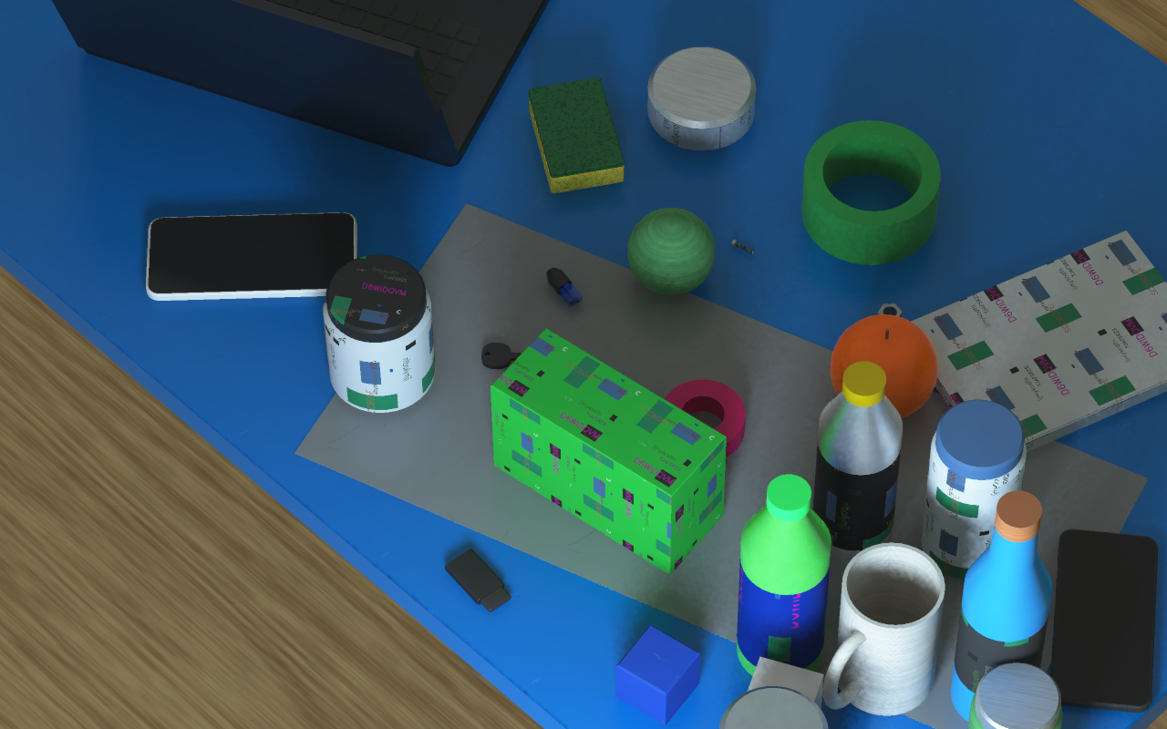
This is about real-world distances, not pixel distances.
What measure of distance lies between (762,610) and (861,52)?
1.988 feet

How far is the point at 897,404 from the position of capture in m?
2.865

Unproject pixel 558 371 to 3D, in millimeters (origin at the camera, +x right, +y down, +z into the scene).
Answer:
(-18, 5, 2814)

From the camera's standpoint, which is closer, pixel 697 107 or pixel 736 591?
pixel 736 591

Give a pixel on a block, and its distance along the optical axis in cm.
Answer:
[657,674], 273.0 cm

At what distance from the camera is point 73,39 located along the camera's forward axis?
3.143 metres

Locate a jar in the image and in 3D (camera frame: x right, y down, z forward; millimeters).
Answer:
(969, 481), at (270, 82, 2726)

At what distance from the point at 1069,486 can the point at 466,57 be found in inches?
24.00

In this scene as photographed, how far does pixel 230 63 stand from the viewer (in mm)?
3027

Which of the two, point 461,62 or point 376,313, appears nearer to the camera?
point 376,313

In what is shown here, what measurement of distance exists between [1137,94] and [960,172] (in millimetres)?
165

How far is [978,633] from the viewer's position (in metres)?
2.663

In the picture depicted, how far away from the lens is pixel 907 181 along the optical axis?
3036 mm

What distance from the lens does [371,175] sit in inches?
120.32

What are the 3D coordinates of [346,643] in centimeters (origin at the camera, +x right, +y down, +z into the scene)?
(-23.7, 28.0, 391.2)

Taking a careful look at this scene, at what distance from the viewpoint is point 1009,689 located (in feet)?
8.716

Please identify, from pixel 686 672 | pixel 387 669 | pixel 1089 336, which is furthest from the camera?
pixel 387 669

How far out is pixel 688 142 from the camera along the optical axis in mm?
3057

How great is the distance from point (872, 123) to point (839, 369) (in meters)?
0.243
